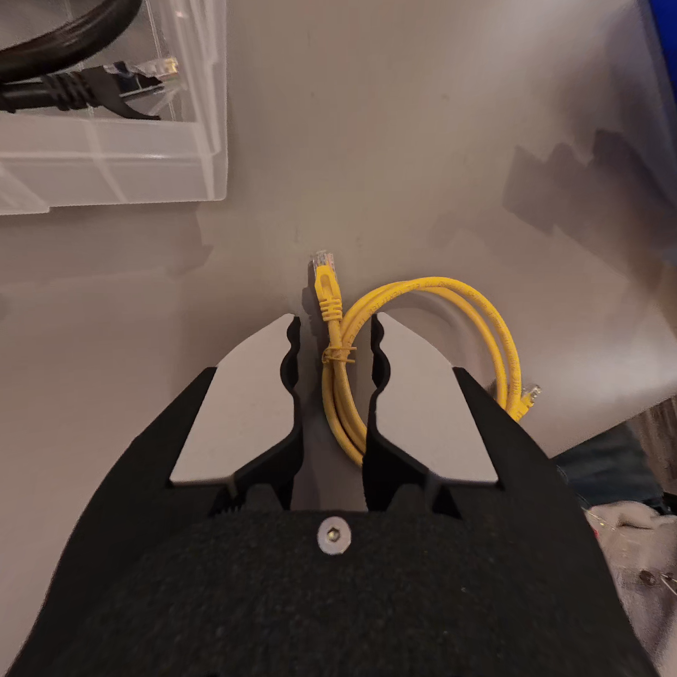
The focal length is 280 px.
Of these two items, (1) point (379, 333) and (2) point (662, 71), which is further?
(2) point (662, 71)

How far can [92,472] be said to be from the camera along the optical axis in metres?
0.119

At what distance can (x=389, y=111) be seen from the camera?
190 millimetres

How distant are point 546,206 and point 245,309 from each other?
0.251 metres

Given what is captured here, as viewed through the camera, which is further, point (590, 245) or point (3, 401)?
point (590, 245)

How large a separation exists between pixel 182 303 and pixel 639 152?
441 mm

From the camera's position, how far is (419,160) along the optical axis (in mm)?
194

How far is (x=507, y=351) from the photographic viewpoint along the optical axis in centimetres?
18.2

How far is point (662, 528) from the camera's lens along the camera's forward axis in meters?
0.273

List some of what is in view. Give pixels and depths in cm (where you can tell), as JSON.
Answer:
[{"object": "black ethernet cord", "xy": [66, 91]}, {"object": "grey table", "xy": [366, 146], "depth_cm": 18.2}, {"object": "coiled yellow ethernet cord", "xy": [458, 293]}, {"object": "clear plastic bin", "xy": [110, 165]}]

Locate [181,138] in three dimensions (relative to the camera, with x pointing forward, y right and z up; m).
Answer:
(0.095, -0.053, 0.067)

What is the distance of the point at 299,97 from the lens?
17.0cm

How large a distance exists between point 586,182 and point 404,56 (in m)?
0.190

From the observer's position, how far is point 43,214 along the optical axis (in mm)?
123

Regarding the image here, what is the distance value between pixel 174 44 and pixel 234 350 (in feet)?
0.415

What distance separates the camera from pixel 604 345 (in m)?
0.236

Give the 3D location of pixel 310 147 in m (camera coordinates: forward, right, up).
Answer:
(0.169, -0.016, 0.114)

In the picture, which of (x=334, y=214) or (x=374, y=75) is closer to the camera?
(x=334, y=214)
